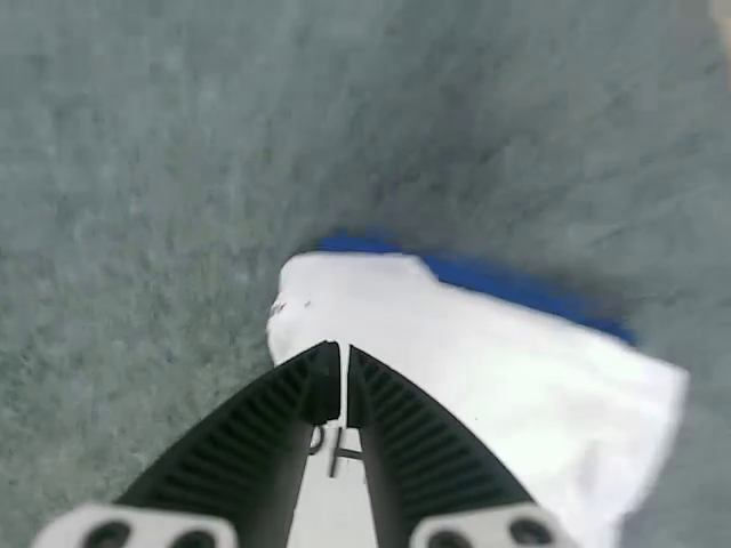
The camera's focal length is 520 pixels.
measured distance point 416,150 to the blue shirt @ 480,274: 6.2 cm
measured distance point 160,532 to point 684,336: 24.6 cm
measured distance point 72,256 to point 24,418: 6.7 cm
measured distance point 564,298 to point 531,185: 5.4 cm
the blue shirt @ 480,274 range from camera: 23.2 cm
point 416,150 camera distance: 23.0 cm
